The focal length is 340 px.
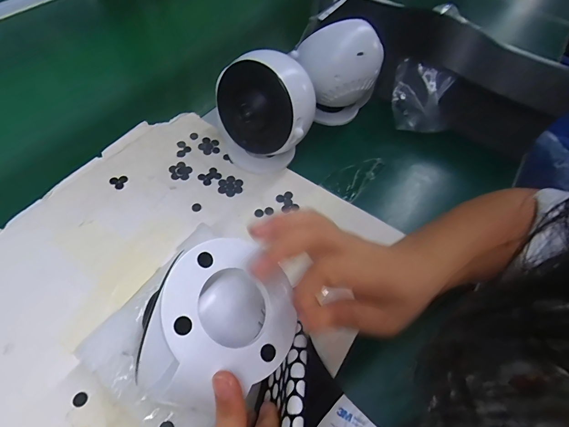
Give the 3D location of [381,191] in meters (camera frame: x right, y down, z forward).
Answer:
(0.120, -0.027, 0.419)

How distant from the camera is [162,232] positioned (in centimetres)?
35.5

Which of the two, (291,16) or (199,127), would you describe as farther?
(291,16)

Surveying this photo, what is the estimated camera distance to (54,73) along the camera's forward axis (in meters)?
1.014

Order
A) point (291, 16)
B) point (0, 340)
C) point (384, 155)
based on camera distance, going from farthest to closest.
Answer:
1. point (291, 16)
2. point (384, 155)
3. point (0, 340)

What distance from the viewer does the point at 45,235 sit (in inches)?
13.18

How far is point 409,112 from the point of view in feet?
1.519

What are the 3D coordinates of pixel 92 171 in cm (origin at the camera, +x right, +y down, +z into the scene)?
(-21.9, -4.8, 38.6)

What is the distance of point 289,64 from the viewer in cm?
36.3

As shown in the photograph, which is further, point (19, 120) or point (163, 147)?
point (19, 120)

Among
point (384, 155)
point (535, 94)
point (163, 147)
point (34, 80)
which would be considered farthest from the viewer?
point (34, 80)

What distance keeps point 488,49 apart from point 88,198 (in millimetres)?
617

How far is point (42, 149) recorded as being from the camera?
1076 mm

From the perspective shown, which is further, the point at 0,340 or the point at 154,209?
the point at 154,209

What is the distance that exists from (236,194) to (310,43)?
205 millimetres

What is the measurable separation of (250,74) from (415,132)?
0.257 meters

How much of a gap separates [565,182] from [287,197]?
648mm

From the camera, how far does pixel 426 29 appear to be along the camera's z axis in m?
0.563

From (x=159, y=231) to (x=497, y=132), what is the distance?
17.87 inches

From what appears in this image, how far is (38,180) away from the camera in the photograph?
43.21 inches

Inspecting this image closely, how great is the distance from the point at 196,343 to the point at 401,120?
411mm

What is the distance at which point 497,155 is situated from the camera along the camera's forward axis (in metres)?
0.484

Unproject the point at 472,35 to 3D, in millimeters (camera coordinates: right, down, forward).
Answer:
(292, -276, 528)
